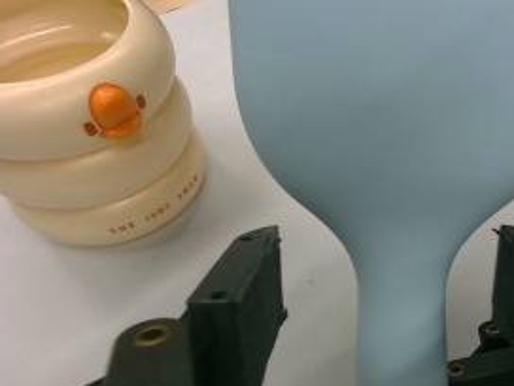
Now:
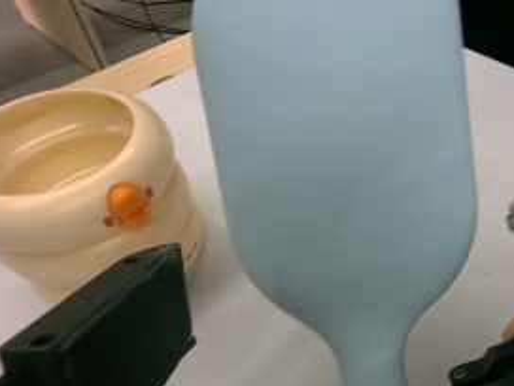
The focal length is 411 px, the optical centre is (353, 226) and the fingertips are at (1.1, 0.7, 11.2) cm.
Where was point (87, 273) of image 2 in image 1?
[72, 194]
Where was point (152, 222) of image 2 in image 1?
[144, 140]
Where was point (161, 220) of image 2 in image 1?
[155, 140]
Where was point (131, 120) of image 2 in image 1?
[126, 18]
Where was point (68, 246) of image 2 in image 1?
[43, 155]
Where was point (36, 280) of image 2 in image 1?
[9, 196]
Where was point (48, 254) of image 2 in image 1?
[20, 163]
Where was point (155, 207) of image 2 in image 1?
[148, 122]
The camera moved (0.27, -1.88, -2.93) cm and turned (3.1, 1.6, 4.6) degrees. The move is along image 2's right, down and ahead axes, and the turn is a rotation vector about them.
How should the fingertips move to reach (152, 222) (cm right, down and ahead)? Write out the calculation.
In image 1: (144, 140)
Lens distortion: small
With the camera's turn undone = (144, 140) rotated by (-3.1, -1.6, -4.6) degrees = (126, 179)
Shift in y = 179 - 222 = -43 px
Pixels from centre = 179 - 226 = -47 px
Depth = (focal length * move down - pixels from centre * move ahead) / shift = (411 * (-1.88) - (-47) * (-2.93)) / (-43) = (-772.68 - 137.71) / (-43) = -910.39 / (-43) = 21.2 cm
Right of the camera = (x - centre x) * depth / focal length = (152 - 353) * 21.2 / 411 = -10.4 cm
Down from the camera = (y - centre y) * depth / focal length = (222 - 226) * 21.2 / 411 = -0.2 cm
From the fingertips = (right, down, depth) - fingertips = (-10.4, -0.2, 21.2) - (1.1, 0.7, 11.2) = (-11.5, -0.9, 10.0) cm
Would the fingertips close on that exact spot? no
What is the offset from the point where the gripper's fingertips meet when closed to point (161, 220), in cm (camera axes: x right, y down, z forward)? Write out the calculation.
In image 1: (155, 140)
Lens distortion: small
With the camera's turn undone = (155, 140) rotated by (-3.1, -1.6, -4.6) degrees = (137, 179)
Shift in y = 179 - 220 = -41 px
Pixels from centre = 179 - 226 = -47 px
Depth = (focal length * move down - pixels from centre * move ahead) / shift = (411 * (-1.88) - (-47) * (-2.93)) / (-41) = (-772.68 - 137.71) / (-41) = -910.39 / (-41) = 22.2 cm
Right of the camera = (x - centre x) * depth / focal length = (161 - 353) * 22.2 / 411 = -10.4 cm
Down from the camera = (y - centre y) * depth / focal length = (220 - 226) * 22.2 / 411 = -0.3 cm
From the fingertips = (right, down, depth) - fingertips = (-10.4, -0.3, 22.2) - (1.1, 0.7, 11.2) = (-11.5, -1.0, 11.0) cm
Would the fingertips close on that exact spot? no
